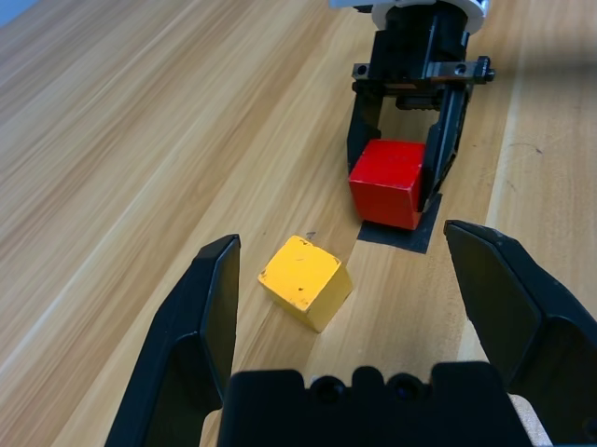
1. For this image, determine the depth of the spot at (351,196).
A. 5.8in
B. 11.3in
B
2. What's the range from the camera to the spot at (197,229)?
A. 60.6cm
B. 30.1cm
B
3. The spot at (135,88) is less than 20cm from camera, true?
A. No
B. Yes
A
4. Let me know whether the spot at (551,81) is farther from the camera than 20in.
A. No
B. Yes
A
